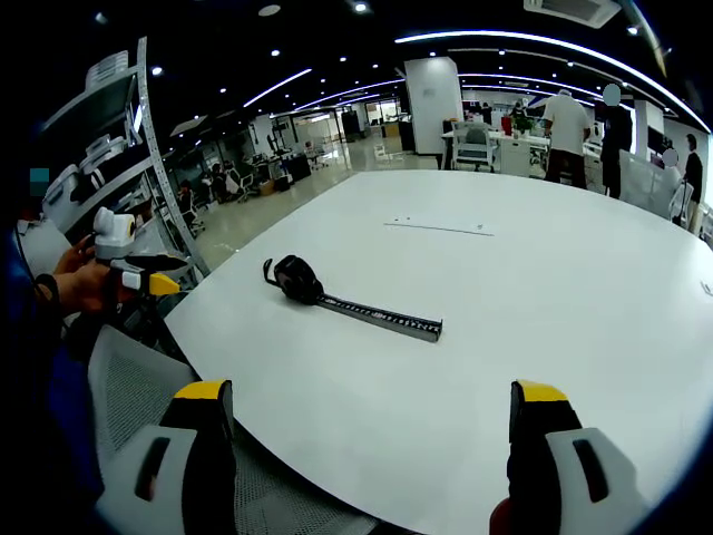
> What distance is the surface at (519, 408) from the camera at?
about 0.069 meters
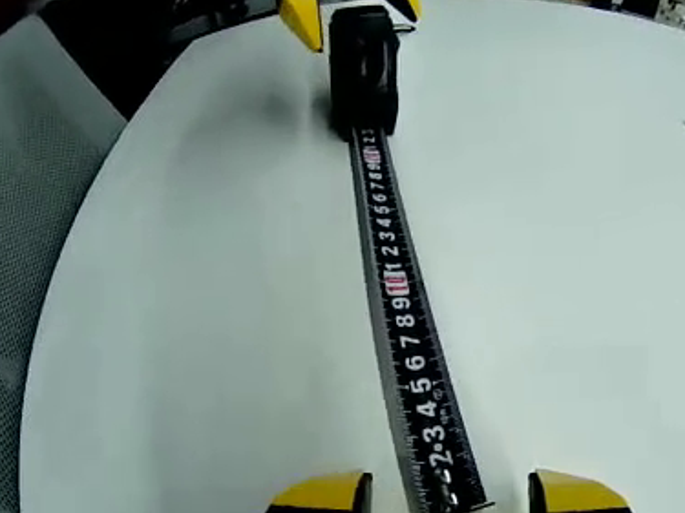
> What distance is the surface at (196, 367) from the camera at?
about 0.178 meters
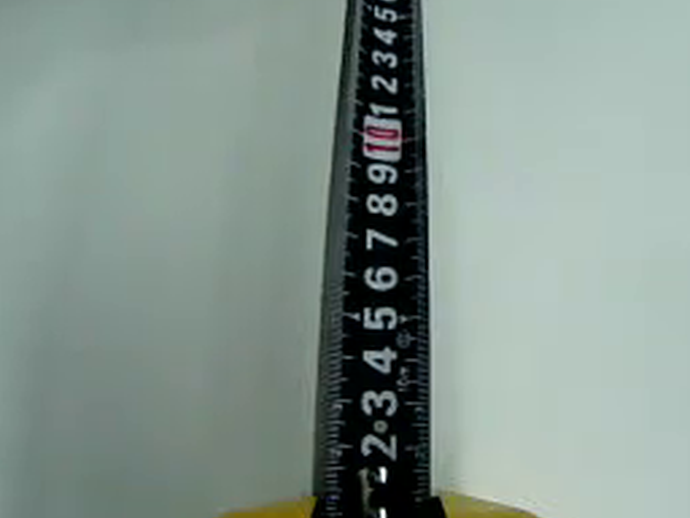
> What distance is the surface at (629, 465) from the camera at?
about 0.130 meters
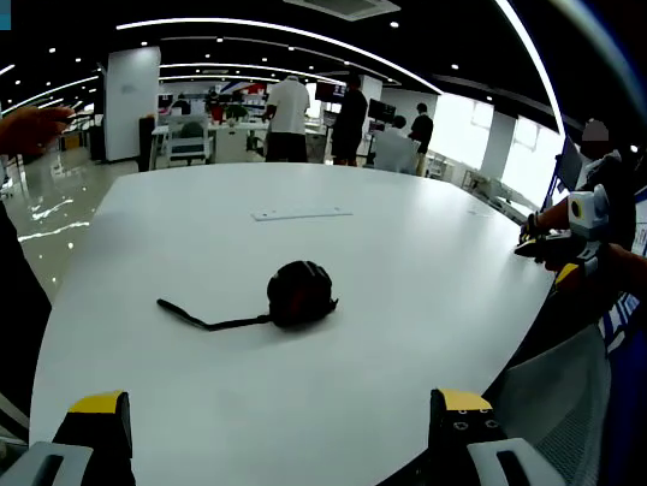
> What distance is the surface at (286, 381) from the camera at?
about 0.266 meters
